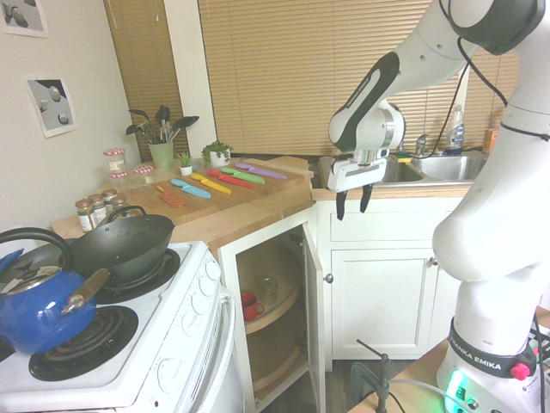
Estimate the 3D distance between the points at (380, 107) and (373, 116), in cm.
5.1
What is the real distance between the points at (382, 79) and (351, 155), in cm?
28.9
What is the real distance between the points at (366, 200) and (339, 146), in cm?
28.2
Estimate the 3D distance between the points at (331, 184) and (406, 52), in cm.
38.5
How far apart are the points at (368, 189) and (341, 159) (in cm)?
16.2
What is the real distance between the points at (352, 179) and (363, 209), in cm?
13.9
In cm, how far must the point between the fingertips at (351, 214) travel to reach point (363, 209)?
4.1
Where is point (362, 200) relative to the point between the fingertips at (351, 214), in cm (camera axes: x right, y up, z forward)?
3.3, 4.1, 0.7
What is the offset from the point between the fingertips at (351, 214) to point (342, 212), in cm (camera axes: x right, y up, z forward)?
-3.7, 0.6, -4.3
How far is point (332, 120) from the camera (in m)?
0.802
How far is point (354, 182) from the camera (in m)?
0.941
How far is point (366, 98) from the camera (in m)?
0.682
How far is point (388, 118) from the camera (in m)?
0.781
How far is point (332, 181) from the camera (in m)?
0.911
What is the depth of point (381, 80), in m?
0.643
